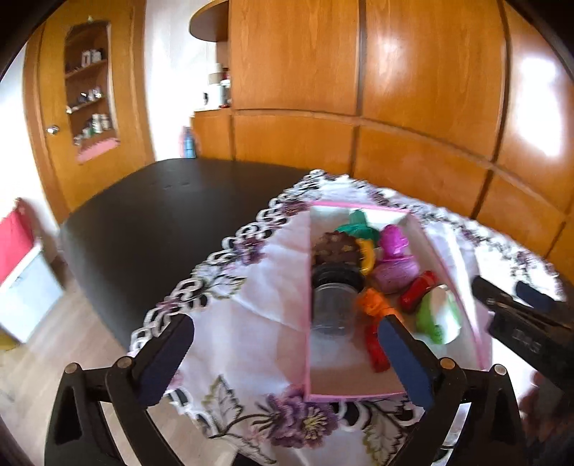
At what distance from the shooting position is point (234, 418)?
0.149m

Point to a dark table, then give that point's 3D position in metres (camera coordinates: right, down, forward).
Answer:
[161,222], at (-0.243, -0.055, 0.385)

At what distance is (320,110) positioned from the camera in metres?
0.482

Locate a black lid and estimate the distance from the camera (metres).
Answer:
(337, 275), 0.208 metres

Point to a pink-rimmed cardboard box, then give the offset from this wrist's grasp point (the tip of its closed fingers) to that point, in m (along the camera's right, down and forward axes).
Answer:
[391, 212], offset (0.188, -0.103, 0.224)

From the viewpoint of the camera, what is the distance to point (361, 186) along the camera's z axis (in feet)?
1.580

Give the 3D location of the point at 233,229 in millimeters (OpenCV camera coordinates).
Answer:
(-86, -34, 358)

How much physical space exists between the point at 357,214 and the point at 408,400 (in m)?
0.264

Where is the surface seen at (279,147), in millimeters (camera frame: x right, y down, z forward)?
(-17, -300, 597)

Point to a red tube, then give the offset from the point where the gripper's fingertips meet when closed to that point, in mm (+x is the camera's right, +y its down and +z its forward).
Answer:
[418, 290], offset (154, 12, 88)

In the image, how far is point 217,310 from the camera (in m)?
0.235

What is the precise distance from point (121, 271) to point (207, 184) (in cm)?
31.7

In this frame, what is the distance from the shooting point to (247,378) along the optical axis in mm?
175

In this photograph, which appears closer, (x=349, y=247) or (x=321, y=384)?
(x=321, y=384)

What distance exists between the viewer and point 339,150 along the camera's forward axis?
0.531 meters

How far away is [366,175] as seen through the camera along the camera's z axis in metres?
0.540

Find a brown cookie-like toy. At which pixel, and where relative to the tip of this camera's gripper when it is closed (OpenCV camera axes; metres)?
(335, 247), offset (0.056, -0.038, 0.109)

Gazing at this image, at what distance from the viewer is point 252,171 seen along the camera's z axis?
575 millimetres

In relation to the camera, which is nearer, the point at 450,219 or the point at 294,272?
the point at 294,272

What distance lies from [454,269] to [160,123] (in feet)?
6.318

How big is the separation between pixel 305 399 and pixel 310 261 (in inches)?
5.84

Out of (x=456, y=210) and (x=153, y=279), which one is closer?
(x=153, y=279)
